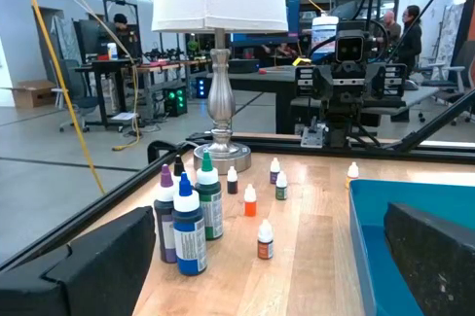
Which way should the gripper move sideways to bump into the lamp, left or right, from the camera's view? left
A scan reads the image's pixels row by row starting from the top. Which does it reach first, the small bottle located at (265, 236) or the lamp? the lamp
